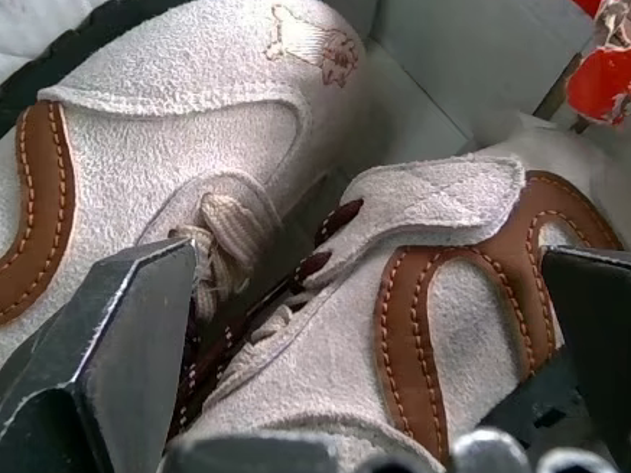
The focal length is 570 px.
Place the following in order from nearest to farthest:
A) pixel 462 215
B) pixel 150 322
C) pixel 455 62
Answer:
pixel 150 322
pixel 462 215
pixel 455 62

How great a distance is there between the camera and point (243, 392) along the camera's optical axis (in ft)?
0.34

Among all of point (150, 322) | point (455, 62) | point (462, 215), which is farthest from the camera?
point (455, 62)

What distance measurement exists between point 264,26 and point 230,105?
19 millimetres

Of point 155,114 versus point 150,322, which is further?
point 155,114

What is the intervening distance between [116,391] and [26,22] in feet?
0.26

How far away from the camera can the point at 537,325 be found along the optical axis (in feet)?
0.36

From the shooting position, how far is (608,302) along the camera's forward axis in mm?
80

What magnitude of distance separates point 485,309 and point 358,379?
0.03 metres

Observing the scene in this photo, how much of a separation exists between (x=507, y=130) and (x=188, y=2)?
0.302 ft

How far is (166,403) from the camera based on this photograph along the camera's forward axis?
0.09 meters

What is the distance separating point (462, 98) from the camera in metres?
0.17

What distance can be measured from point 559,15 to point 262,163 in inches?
3.03

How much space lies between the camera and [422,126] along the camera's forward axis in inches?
7.22

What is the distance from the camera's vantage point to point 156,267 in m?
0.09

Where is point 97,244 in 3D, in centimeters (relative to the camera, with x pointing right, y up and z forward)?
(-4.1, -0.2, 10.9)

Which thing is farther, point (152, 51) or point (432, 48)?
point (432, 48)

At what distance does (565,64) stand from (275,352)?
0.10 meters

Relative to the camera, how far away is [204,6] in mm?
120

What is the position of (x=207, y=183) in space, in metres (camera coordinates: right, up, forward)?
(-0.023, 0.011, 0.121)

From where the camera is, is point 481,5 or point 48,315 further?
point 481,5

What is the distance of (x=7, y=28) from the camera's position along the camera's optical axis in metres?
0.11

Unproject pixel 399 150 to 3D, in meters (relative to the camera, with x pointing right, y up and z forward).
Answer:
(0.027, 0.028, 0.184)
